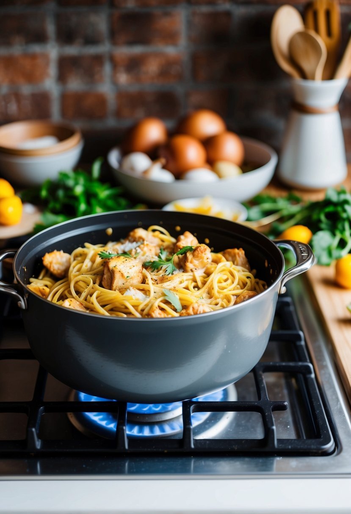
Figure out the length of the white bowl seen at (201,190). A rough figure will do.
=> 0.21 metres.
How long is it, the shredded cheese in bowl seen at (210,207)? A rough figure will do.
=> 0.11 metres.
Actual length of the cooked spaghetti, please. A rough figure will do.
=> 0.25 metres.
